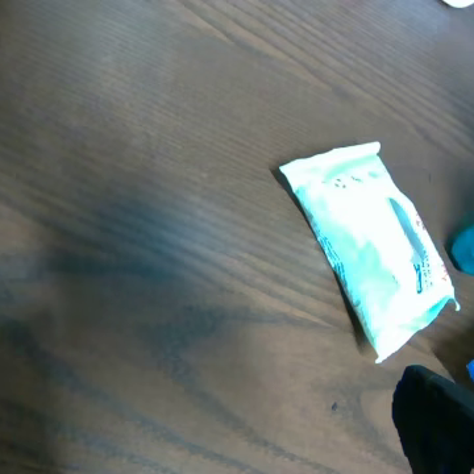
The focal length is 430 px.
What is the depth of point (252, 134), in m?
0.270
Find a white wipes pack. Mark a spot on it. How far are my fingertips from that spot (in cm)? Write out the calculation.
Where the fingertips would meet: at (182, 389), depth: about 9.5 cm
White wipes pack: at (364, 219), depth: about 24.1 cm
Ahead = object depth - fingertip depth = 24.1 - 9.5 = 14.6 cm
Right of the fingertips: about 10.1 cm
Down from the fingertips: about -4.4 cm
Total distance = sqrt(ahead^2 + right^2 + down^2) = sqrt(14.6^2 + 10.1^2 + (-4.4)^2) = 18.3 cm
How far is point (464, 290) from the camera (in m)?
0.298
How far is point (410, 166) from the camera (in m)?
0.321
